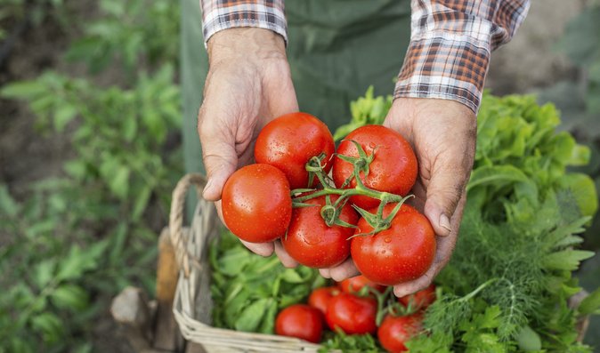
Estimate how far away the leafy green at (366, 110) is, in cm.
102.3
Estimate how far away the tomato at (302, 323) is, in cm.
98.1
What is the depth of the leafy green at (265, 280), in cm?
103.7
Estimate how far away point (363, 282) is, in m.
0.985
